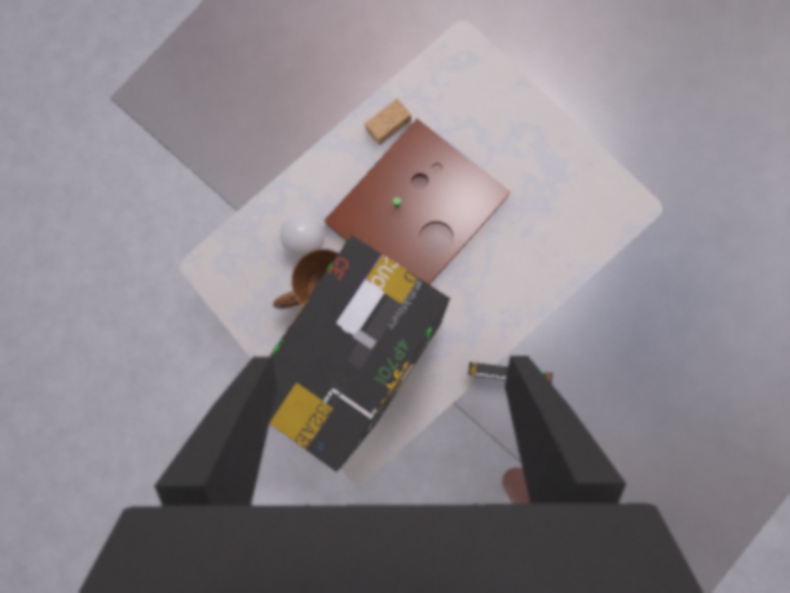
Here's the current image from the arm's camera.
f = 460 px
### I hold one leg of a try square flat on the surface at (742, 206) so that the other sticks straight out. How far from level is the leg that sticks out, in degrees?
90 degrees

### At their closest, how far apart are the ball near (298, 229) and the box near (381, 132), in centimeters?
13.1 centimetres

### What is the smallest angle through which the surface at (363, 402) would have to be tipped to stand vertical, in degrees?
90 degrees

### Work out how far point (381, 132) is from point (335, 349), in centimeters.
35.9 centimetres

